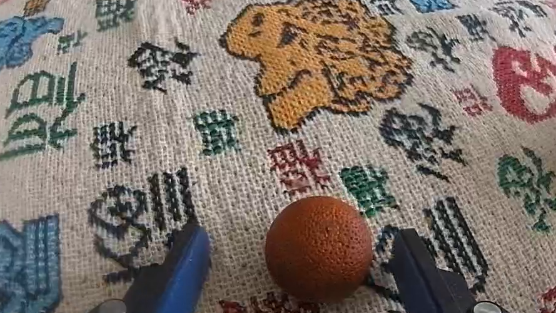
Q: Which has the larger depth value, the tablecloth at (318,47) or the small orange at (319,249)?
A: tablecloth
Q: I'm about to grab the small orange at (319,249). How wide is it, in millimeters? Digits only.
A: 31
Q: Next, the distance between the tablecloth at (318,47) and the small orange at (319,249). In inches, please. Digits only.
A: 4
